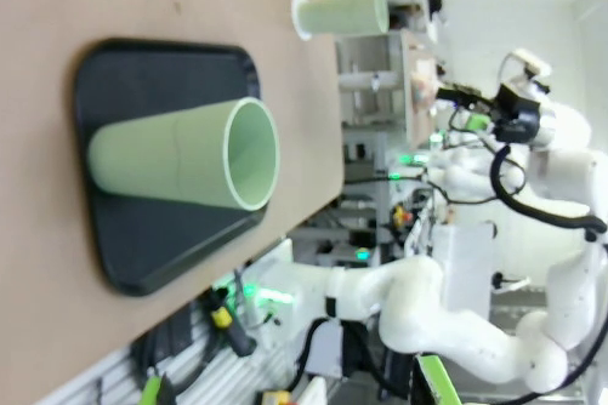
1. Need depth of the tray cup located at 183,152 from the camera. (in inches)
12.6
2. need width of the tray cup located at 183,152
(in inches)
2.9
